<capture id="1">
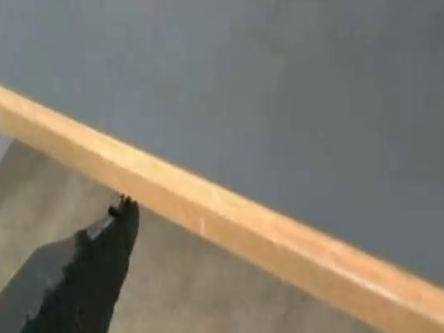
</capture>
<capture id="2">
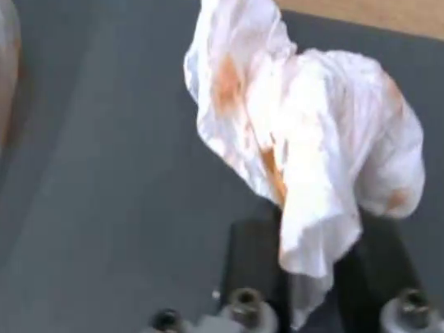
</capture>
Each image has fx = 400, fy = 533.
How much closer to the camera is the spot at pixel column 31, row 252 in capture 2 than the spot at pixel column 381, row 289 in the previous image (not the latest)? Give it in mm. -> 71
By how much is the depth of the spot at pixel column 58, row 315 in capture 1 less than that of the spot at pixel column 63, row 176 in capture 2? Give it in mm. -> 40
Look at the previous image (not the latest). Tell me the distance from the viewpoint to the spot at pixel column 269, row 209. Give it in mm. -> 217
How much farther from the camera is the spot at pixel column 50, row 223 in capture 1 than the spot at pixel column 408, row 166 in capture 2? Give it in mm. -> 1126
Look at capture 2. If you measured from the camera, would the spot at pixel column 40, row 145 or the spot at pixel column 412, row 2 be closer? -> spot at pixel column 40, row 145
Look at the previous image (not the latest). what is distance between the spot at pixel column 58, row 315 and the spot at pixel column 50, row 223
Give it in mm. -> 1246
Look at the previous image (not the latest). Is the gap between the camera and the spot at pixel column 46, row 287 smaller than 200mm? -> Yes
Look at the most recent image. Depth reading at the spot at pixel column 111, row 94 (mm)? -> 137
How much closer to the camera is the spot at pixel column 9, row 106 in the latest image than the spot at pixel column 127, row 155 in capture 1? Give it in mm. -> 113
